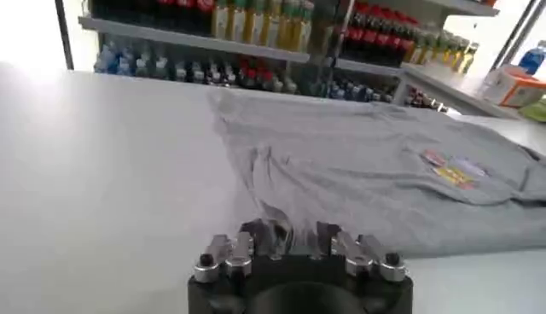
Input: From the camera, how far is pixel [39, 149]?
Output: Estimated at 25.9 cm.
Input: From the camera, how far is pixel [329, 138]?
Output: Estimated at 40.8 cm.
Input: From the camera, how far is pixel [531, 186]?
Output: Estimated at 40.2 cm.
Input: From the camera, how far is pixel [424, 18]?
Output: Estimated at 169.1 cm.
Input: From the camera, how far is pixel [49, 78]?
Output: Estimated at 38.3 cm.
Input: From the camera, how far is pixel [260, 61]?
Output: Estimated at 136.9 cm.
